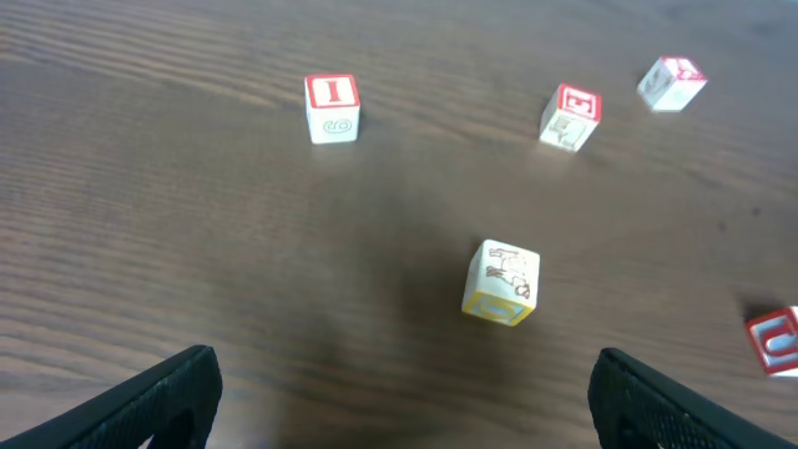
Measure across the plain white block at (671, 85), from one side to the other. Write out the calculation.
True size ~ 4.0 cm
Edge pixels: (651, 67), (688, 100)
Size in pixels = sqrt((688 - 651)**2 + (100 - 67)**2) = 50 px
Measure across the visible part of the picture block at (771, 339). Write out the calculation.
True size ~ 3.4 cm
Edge pixels: (771, 313), (771, 374)
Size in pixels = 374 - 313 = 61 px
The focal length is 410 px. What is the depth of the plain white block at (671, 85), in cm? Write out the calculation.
Depth = focal length * true size / size in pixels = 410 * 4.0 / 50 = 32.8 cm
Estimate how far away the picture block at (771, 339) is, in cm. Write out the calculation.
Depth = focal length * true size / size in pixels = 410 * 3.4 / 61 = 22.9 cm
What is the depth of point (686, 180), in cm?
29.9
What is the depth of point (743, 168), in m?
0.32
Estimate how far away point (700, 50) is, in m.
0.40
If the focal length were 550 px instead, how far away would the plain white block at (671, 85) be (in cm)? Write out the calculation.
Depth = focal length * true size / size in pixels = 550 * 4.0 / 50 = 44.0 cm
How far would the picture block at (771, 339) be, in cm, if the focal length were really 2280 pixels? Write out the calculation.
Depth = focal length * true size / size in pixels = 2280 * 3.4 / 61 = 127.1 cm
